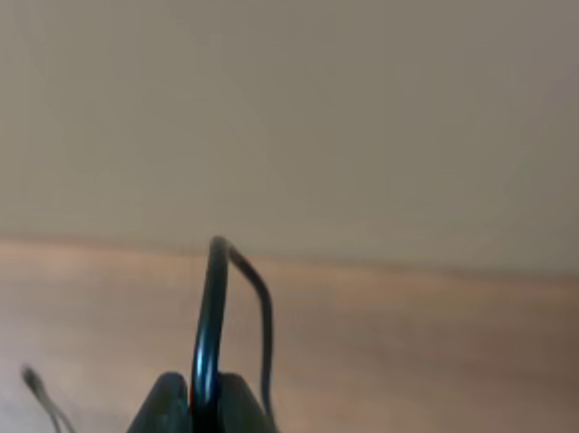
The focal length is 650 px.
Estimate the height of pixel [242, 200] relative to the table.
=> 4.1 inches
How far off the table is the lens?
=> 20.5 inches
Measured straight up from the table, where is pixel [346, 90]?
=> 9.0 inches
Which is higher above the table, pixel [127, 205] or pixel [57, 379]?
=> pixel [127, 205]
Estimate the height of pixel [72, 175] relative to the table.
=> 5.0 inches
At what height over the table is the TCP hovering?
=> 17.0 inches
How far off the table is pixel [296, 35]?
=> 10.9 inches
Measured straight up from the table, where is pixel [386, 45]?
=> 10.5 inches
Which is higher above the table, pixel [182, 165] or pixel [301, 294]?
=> pixel [182, 165]
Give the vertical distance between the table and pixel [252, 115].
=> 7.9 inches
